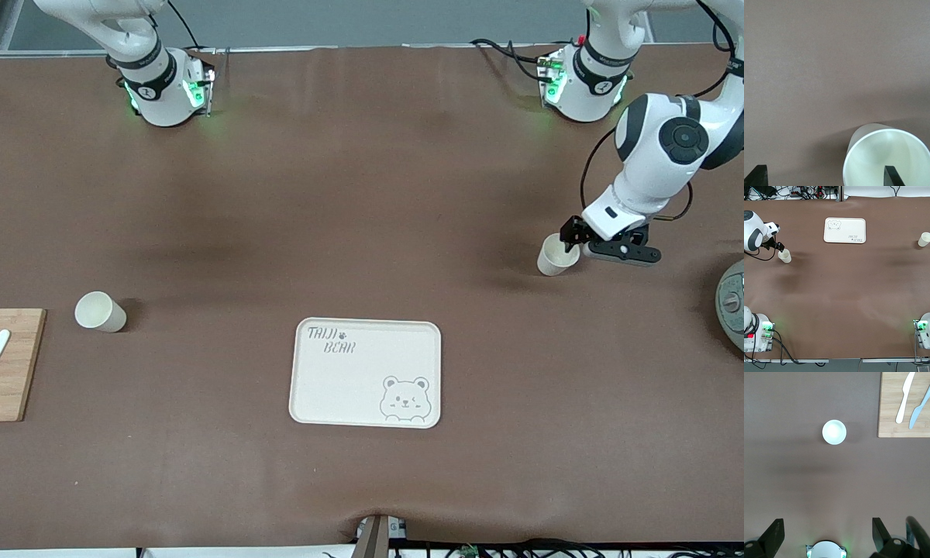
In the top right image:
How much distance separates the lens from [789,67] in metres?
0.245

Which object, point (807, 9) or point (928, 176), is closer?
point (928, 176)

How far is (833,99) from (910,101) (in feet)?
0.312

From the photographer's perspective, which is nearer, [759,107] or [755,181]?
[755,181]

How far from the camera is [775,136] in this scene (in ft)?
0.812

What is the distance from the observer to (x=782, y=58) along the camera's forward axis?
245 millimetres

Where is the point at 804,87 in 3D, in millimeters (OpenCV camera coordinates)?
(-39, -7, 245)

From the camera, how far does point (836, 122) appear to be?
0.245 metres

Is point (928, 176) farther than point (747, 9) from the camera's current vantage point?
No

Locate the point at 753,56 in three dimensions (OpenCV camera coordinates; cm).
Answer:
(-10.2, -4.5, 24.6)

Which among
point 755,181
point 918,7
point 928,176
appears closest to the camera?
point 755,181

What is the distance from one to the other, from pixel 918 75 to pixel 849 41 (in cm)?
9.4

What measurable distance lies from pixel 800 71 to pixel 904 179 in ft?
0.552

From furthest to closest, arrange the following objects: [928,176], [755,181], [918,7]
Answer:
[918,7]
[928,176]
[755,181]

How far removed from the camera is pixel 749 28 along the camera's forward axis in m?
0.245

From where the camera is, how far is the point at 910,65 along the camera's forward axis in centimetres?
24.2

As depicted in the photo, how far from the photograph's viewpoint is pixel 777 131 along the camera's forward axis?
0.812ft

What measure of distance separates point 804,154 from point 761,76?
111mm

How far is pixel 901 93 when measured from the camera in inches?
9.56

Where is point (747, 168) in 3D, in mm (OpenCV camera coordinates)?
(-115, 97, 249)

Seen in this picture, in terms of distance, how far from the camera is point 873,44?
0.795ft

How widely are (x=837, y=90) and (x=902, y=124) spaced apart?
0.091m

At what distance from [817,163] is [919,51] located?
0.615 feet
